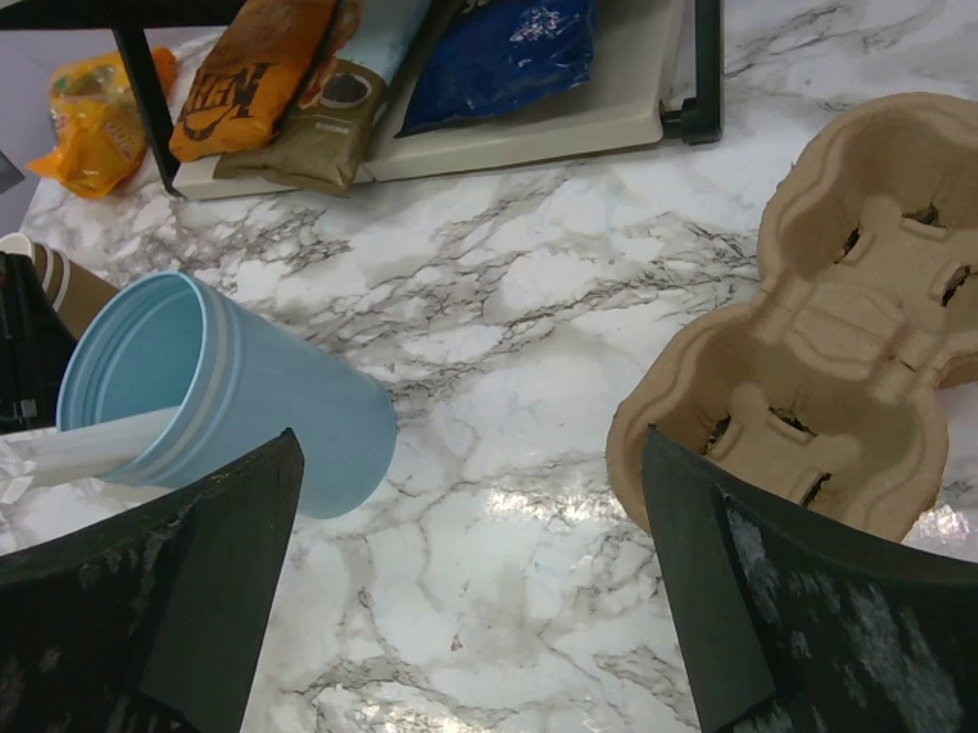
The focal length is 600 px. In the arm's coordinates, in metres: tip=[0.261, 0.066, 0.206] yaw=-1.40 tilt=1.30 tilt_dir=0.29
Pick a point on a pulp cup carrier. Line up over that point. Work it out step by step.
Pulp cup carrier: at (825, 306)
Where the gripper would land: (641, 540)
Offset right in the picture ≈ 0.099 m
Offset up in the picture ≈ 0.072 m
Picture right, in the arm's axes = (cos(yaw), sin(yaw)) = (cos(-1.40), sin(-1.40)) = (0.170, -0.985)
Picture up, in the arm's axes = (-sin(yaw), cos(yaw)) = (0.985, 0.170)
Move = offset right · picture right + offset up · picture up = 0.099 · (0.170, -0.985) + 0.072 · (0.985, 0.170) = (0.088, -0.085) m
New position = tip + move = (0.261, 0.066) + (0.088, -0.085) = (0.349, -0.019) m
Distance to move = √(0.088² + (-0.085)²) = 0.122 m
Lined up to begin with (within 0.02 m)? 0.122 ≥ 0.02, so no
